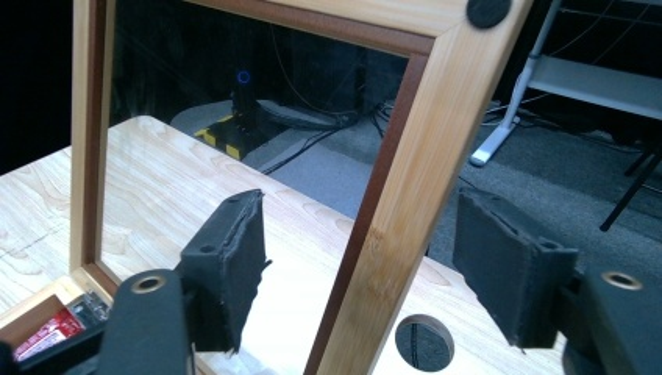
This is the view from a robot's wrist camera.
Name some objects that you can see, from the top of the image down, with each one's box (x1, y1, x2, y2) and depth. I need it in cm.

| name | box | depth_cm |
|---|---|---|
| white metal desk | [470, 0, 662, 167] | 138.0 |
| red packet | [14, 308, 84, 361] | 24.0 |

